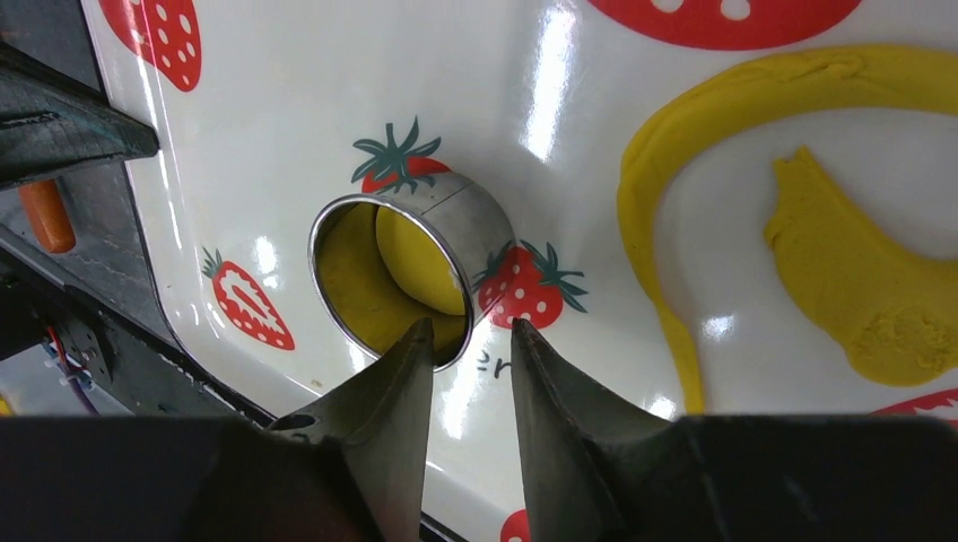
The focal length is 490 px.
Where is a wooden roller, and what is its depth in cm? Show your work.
Pixel: (41, 200)
Edges: (30, 224), (64, 211)
Apparent span = sqrt((64 - 30)^2 + (224 - 211)^2) = 36 px
True span ≈ 2.2 cm
Distance from the camera = focal length * true span / apparent span = 490 * 2.2 / 36 = 29.9 cm
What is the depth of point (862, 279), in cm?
11.0
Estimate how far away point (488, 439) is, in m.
0.210
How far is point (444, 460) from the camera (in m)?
0.232
